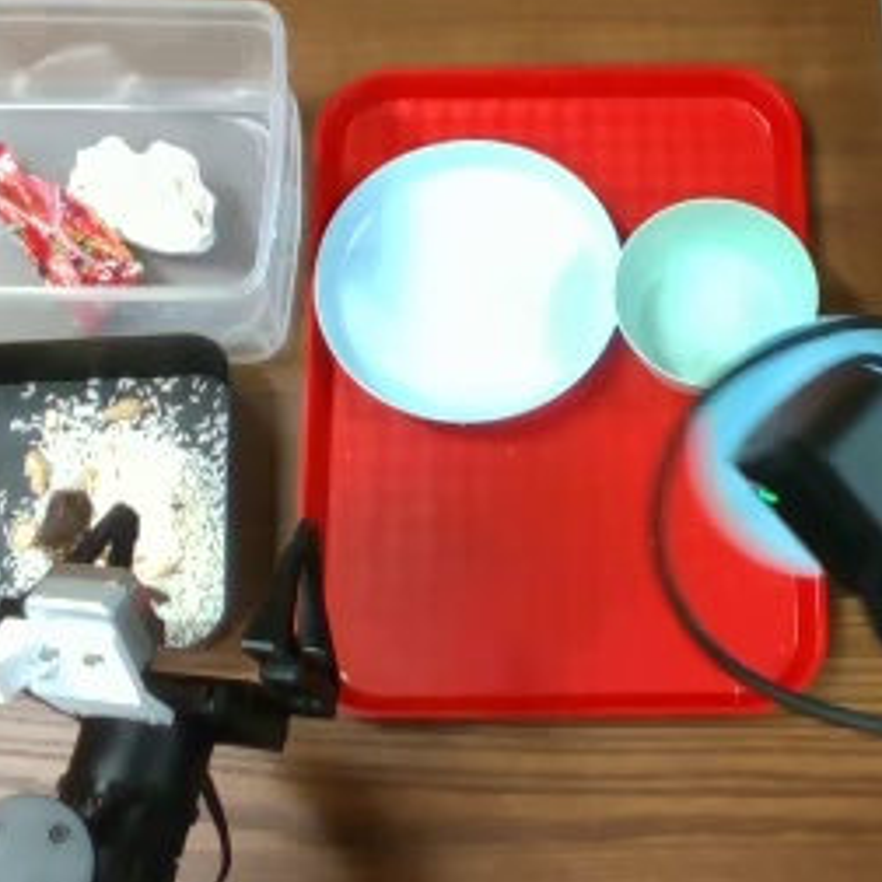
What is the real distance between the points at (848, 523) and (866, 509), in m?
0.019
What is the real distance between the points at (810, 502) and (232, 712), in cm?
28.3
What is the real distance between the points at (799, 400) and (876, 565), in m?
0.063
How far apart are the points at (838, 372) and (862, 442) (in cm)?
4.4
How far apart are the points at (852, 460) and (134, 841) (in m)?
0.355
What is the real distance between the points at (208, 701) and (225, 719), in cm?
1.2
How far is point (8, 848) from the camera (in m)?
0.590
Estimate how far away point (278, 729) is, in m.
0.715
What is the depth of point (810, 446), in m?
0.506
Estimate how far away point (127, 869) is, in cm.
62.8
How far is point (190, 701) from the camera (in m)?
0.672
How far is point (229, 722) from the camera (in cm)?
68.3
